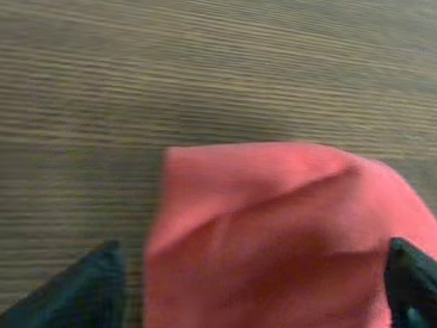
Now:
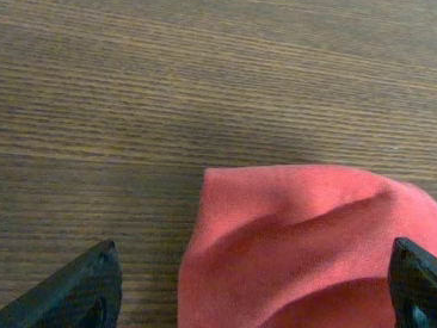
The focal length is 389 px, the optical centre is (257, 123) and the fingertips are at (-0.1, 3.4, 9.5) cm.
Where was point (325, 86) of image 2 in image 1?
[296, 66]
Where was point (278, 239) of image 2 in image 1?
[244, 219]
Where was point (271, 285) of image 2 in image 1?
[239, 266]
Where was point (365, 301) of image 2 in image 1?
[334, 277]
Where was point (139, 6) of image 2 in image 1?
out of view
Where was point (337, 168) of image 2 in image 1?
[303, 146]
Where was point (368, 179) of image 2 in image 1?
[335, 156]
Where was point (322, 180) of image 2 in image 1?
[289, 158]
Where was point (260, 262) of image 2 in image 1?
[227, 243]
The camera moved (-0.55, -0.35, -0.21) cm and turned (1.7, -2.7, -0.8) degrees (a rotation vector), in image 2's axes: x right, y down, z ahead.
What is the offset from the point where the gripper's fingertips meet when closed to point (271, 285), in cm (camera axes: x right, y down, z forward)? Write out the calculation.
In image 1: (239, 266)
Lens distortion: small
Without the rotation = (239, 266) rotated by (-1.7, 2.7, 0.8) degrees = (255, 279)
Parallax in x = 255 - 271 = -16 px
Pixels from centre = 255 - 257 = -2 px
Depth = (focal length * move right - pixels from centre * move ahead) / parallax = (389 * (-0.55) - (-2) * (-0.21)) / (-16) = (-213.95 - 0.42) / (-16) = -214.37 / (-16) = 13.4 cm
Right of the camera = (x - centre x) * depth / focal length = (271 - 257) * 13.4 / 389 = 0.5 cm
Down from the camera = (y - centre y) * depth / focal length = (285 - 123) * 13.4 / 389 = 5.6 cm
From the fingertips = (right, down, depth) - fingertips = (0.5, 5.6, 13.4) - (-0.1, 3.4, 9.5) = (0.6, 2.2, 3.9) cm
Between the fingers? no
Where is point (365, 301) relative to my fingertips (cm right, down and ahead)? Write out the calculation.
In image 1: (334, 277)
Lens distortion: small, but the parallax is too slight for a reliable depth
Depth by eye ≈ 13.8 cm
Right of the camera = (x - centre x) * depth / focal length = (365 - 257) * 13.8 / 389 = 3.8 cm
Down from the camera = (y - centre y) * depth / focal length = (301 - 123) * 13.8 / 389 = 6.3 cm
From the fingertips = (right, down, depth) - fingertips = (3.8, 6.3, 13.8) - (-0.1, 3.4, 9.5) = (3.9, 2.9, 4.3) cm
Between the fingers? no
